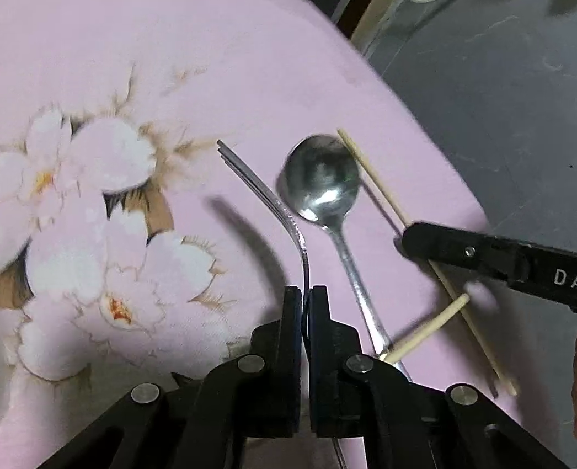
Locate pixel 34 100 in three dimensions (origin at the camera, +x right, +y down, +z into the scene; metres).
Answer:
(-0.152, -0.076, 0.147)

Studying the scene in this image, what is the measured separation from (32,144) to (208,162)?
10.1 centimetres

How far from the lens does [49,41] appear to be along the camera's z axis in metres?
0.169

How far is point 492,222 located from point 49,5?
0.935 metres

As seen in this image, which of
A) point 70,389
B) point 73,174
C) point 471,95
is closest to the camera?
point 70,389

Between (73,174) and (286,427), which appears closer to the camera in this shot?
(286,427)

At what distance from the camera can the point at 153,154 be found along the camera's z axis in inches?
6.42

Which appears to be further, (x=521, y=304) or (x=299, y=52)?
(x=299, y=52)

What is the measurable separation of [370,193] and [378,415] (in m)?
0.159

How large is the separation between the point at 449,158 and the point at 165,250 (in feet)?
2.859

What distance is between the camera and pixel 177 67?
20.1 cm

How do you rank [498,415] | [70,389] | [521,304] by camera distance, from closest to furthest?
[498,415]
[70,389]
[521,304]

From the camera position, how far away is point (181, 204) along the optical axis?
0.158m

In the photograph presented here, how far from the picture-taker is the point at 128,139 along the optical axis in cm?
16.1

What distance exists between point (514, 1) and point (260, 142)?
81.0 centimetres

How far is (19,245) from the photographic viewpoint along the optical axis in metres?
0.114

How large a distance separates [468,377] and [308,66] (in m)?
0.257

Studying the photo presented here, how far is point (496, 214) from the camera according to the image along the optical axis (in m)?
0.735

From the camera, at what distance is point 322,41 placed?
293 mm

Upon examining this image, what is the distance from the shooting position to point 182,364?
122 millimetres

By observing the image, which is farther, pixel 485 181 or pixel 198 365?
pixel 485 181

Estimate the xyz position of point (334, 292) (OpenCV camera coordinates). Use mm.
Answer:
(22, 29, 163)

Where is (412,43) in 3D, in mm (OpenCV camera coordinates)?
(364, -558, 832)
